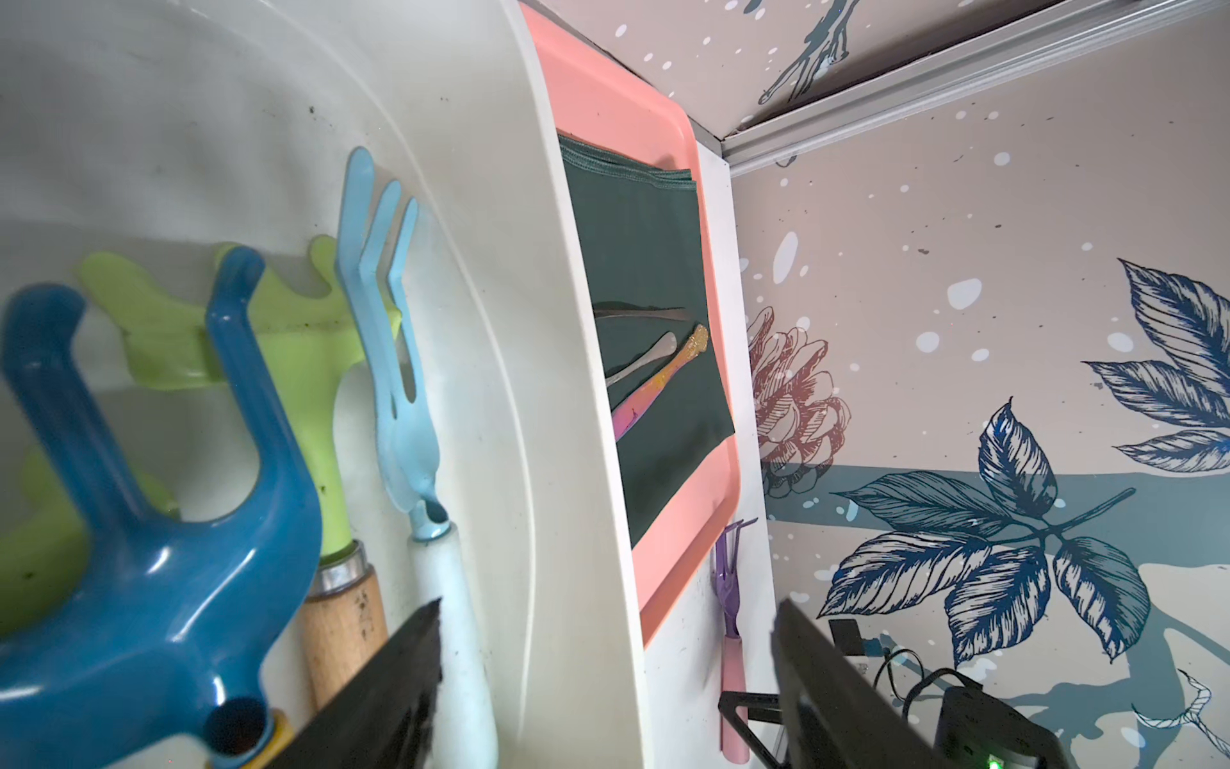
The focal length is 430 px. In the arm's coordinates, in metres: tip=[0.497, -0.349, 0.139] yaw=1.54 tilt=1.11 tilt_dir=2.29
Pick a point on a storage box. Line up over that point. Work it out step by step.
Storage box: at (520, 334)
Going straight down, the gripper lands at: (381, 565)
Gap right in the image ≈ 0.031 m
Gap up in the image ≈ 0.078 m
Image right, in the arm's axes = (cos(yaw), sin(yaw)) = (cos(1.54), sin(1.54)) = (0.031, 1.000)
Image up, in the arm's axes = (-sin(yaw), cos(yaw)) = (-1.000, 0.031)
Move = gap right · image right + gap up · image up = 0.031 · (0.031, 1.000) + 0.078 · (-1.000, 0.031) = (-0.077, 0.033) m
Target = tip + move = (0.497, -0.349) + (-0.077, 0.033) = (0.420, -0.316) m
Length of the move = √((-0.077)² + 0.033²) = 0.084 m
Lined up already (within 0.02 m)? 0.084 ≥ 0.02, so no
